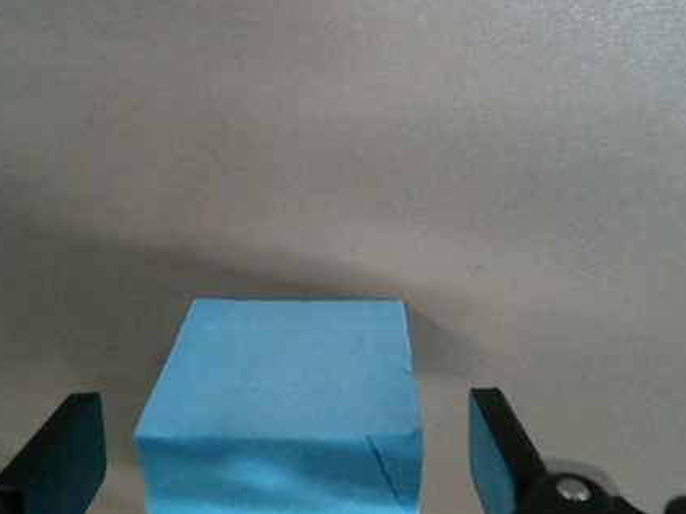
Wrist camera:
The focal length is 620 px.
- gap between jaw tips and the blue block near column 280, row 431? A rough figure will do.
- around 4cm
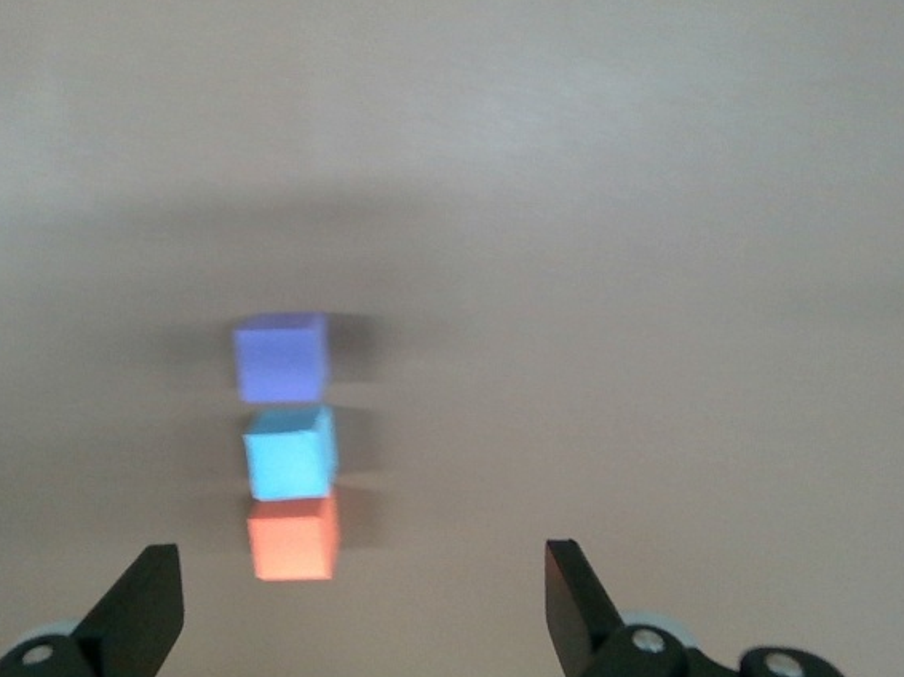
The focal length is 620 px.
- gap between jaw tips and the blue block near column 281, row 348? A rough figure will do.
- around 33cm
